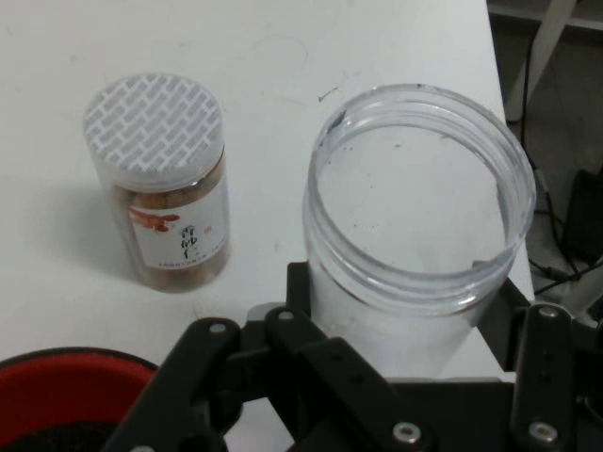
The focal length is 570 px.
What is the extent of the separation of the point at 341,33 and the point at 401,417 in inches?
17.76

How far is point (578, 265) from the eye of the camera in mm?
1024

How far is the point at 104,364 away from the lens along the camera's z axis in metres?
0.263

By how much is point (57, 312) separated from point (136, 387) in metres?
0.102

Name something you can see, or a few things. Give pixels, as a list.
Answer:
- clear jar [415,235]

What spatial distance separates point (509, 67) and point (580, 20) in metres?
0.251

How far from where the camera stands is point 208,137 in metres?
0.265

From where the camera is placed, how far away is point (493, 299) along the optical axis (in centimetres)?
17.1

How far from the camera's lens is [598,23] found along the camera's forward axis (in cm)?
106.2

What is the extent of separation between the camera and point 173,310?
0.344 meters

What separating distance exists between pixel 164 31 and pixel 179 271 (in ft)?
0.823

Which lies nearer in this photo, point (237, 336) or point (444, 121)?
point (237, 336)

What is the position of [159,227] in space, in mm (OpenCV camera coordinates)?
(-72, 1, 288)

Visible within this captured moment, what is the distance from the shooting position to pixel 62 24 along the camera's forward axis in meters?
0.482

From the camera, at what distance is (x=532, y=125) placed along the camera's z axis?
1213mm

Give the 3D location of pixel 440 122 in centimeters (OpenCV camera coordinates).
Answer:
(4.4, -3.3, 18.1)

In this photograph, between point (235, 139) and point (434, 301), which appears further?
point (235, 139)

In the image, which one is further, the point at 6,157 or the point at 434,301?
the point at 6,157
